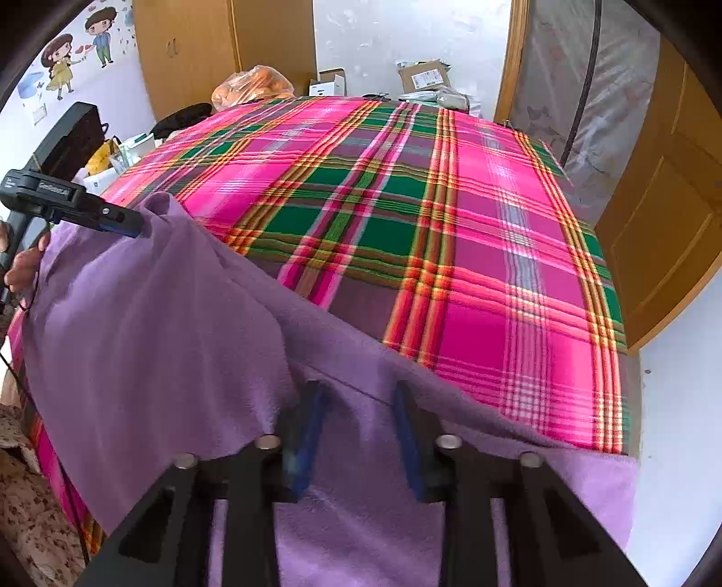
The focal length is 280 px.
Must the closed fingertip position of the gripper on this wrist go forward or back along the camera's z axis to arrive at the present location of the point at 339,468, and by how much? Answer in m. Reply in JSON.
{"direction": "back", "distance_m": 0.029}

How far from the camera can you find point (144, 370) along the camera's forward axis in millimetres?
118

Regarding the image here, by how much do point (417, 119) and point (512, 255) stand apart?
12.77 inches

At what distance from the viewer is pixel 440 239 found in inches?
7.48

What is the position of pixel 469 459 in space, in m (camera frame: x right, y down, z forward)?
(0.031, 0.040, 0.066)

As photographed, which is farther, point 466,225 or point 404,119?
point 404,119

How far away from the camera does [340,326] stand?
0.438 feet

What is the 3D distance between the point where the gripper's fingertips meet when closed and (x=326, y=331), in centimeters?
3.4

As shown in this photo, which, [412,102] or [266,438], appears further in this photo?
[412,102]

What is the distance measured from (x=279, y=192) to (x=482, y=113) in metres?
1.26

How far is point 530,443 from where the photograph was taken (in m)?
0.10

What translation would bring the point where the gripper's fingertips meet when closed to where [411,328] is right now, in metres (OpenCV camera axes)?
(0.028, -0.030, 0.021)

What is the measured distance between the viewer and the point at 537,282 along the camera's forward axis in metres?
0.17

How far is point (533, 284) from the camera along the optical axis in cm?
16.8

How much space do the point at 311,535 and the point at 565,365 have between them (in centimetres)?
16.4

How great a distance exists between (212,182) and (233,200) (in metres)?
0.07

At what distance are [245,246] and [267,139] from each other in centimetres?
23.8

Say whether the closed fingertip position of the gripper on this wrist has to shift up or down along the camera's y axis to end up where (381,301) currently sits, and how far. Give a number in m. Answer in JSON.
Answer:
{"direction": "up", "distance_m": 0.046}

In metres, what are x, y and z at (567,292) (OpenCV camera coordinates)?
(0.157, -0.019, 0.164)

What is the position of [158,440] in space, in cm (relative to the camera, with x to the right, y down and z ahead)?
(-10.1, 6.2, 10.3)

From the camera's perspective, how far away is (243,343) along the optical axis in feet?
0.41

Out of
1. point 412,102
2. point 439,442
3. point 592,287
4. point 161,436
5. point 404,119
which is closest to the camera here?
point 439,442

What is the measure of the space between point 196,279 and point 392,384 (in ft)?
0.43

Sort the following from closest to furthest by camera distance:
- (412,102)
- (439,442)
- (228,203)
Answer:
(439,442) → (228,203) → (412,102)

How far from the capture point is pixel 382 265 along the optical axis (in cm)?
17.6

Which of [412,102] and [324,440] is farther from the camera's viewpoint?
[412,102]

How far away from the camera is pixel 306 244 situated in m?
0.19
